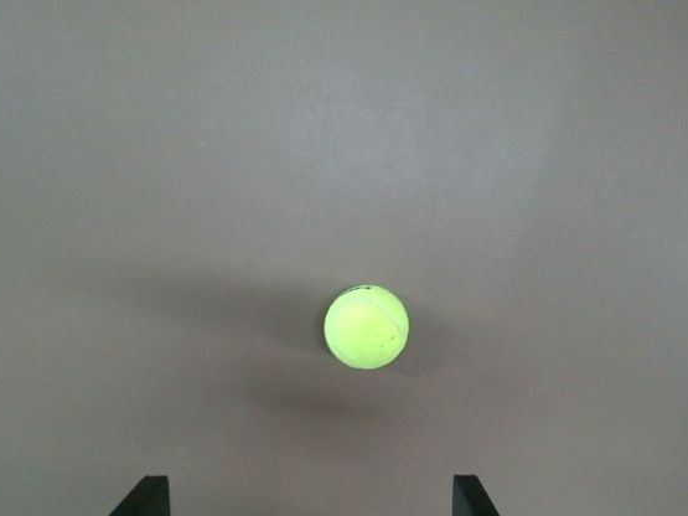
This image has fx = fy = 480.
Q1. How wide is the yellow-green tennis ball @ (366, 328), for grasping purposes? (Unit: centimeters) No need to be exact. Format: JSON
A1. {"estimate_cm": 6}

